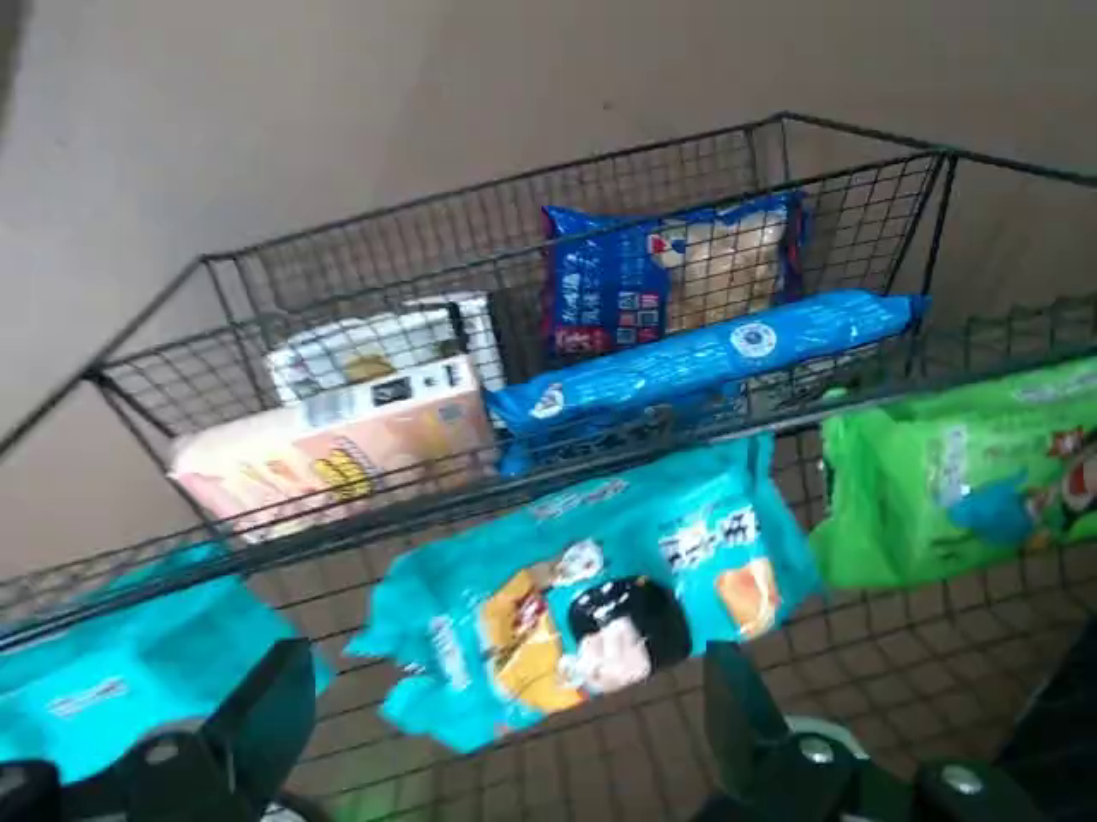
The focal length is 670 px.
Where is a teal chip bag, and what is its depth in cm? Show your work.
Position in the image: (520, 617)
Edge pixels: (402, 665), (789, 511)
Span in the image = √((789 − 402)² + (665 − 511)²) = 417 px
Physical span ≈ 10.2 cm
Depth = focal length × physical span / span in the image = 670 × 10.2 / 417 = 16.4 cm
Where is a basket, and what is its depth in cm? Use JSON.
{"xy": [931, 668], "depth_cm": 61.8}
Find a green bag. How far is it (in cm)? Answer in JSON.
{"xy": [965, 478], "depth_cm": 15.2}
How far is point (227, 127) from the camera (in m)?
0.467
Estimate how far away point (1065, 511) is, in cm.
16.1
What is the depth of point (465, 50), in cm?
46.8
